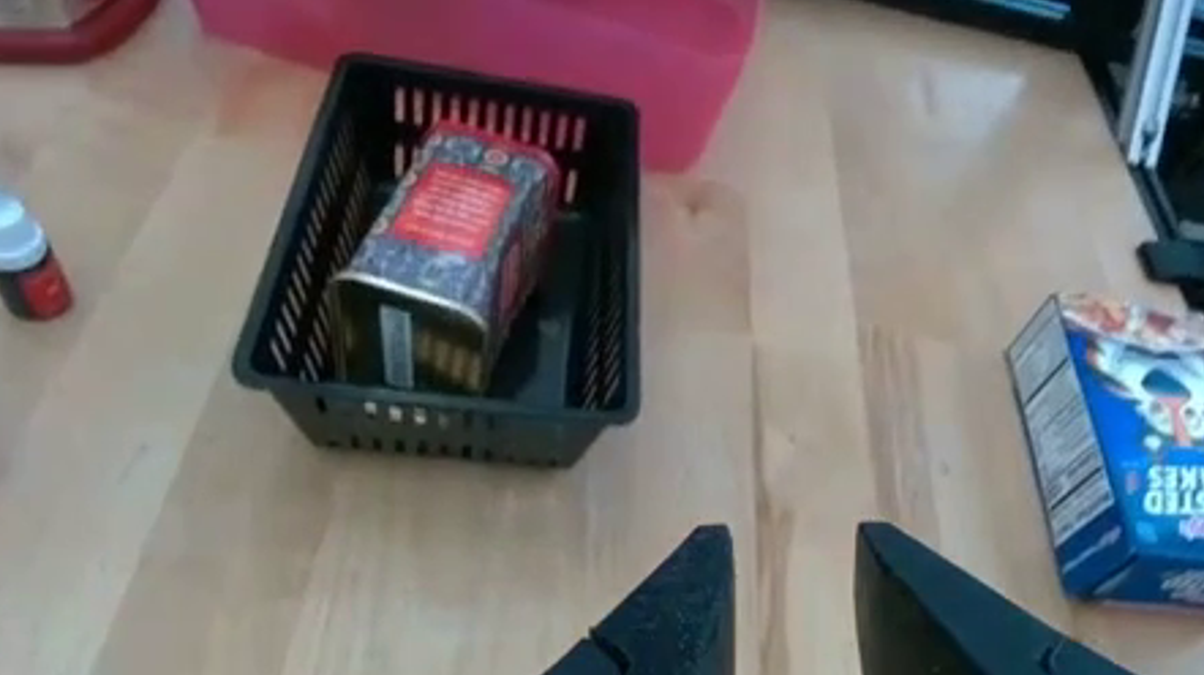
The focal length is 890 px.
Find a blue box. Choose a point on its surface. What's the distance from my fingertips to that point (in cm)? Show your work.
Where the fingertips would meet: pixel (789, 555), depth ≈ 11.0 cm
Blue box: pixel (1175, 529), depth ≈ 29.9 cm
Forward = object depth - fingertip depth = 29.9 - 11.0 = 18.9 cm
Right of the fingertips ≈ 15.0 cm
Down from the fingertips ≈ 2.5 cm
Distance = √(forward² + right² + down²) = √(18.9² + 15.0² + 2.5²) = 24.3 cm
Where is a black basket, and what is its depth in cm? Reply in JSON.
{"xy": [581, 333], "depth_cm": 32.7}
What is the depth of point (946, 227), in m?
0.434
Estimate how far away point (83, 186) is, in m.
0.323
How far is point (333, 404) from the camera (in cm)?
25.3
